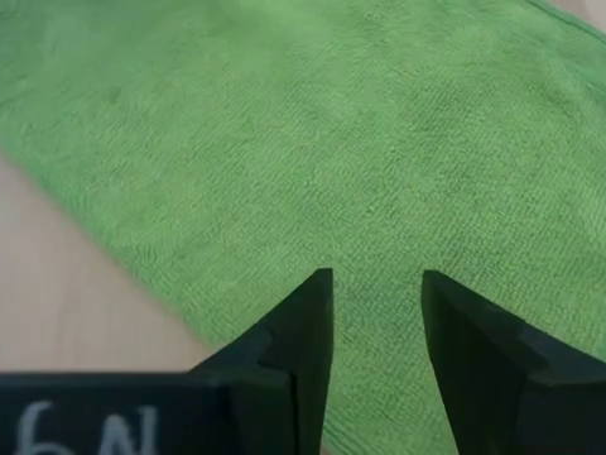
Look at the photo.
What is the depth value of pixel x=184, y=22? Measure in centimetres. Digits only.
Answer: 20.6
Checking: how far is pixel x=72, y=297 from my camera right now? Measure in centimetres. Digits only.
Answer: 15.7
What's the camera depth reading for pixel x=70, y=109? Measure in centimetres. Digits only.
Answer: 19.1
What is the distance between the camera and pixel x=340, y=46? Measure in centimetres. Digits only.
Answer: 19.5
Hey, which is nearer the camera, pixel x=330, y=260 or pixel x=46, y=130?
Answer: pixel x=330, y=260
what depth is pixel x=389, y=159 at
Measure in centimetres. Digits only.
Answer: 17.0
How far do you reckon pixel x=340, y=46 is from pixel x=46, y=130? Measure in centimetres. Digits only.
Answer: 13.6
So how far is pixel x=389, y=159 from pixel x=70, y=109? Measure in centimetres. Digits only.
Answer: 14.2
